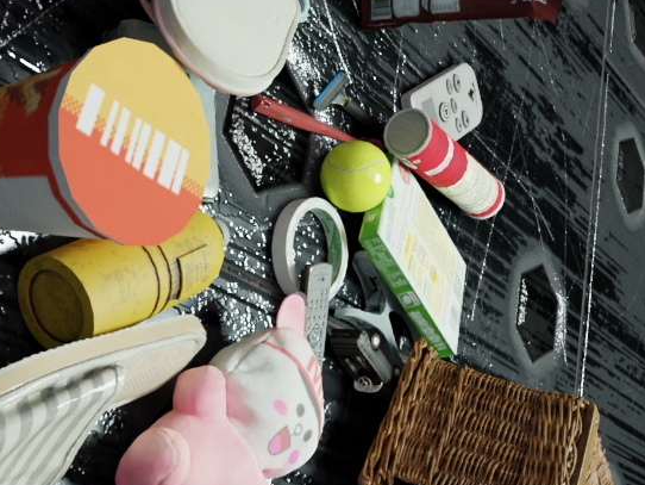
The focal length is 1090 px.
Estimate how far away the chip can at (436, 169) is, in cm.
112.6
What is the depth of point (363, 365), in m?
0.988
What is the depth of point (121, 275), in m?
0.730
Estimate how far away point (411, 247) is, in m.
1.065
